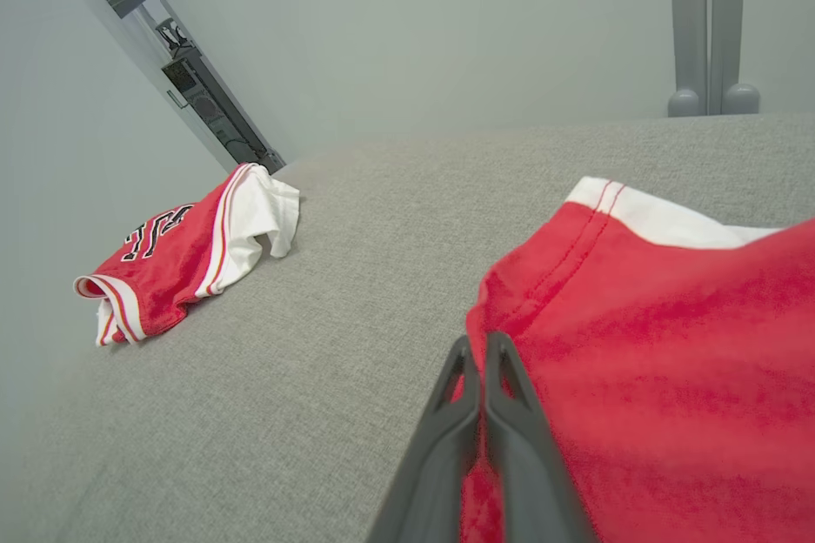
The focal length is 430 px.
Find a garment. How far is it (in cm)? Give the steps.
Position in the image: (185, 255)
Opposite edges: (97, 313), (293, 188)
Size in pixels = √((293 − 97)² + (313 − 188)²) = 232 px
Physical size ≈ 21.5 cm
Depth = focal length × physical size ÷ size in pixels = 430 × 21.5 ÷ 232 = 39.8 cm
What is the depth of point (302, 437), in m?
0.213
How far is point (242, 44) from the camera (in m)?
0.877
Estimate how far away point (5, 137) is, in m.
0.616
